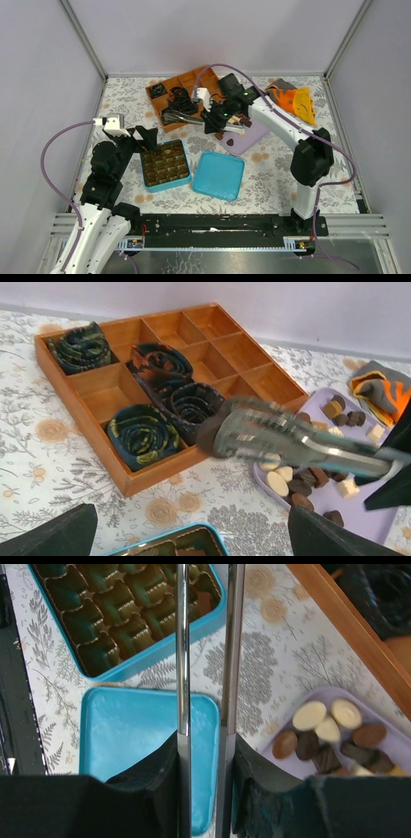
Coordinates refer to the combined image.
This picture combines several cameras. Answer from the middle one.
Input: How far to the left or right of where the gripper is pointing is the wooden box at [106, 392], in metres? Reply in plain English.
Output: Close to 0.134 m to the left.
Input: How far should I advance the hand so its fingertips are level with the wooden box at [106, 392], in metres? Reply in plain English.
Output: 0.326 m or so.
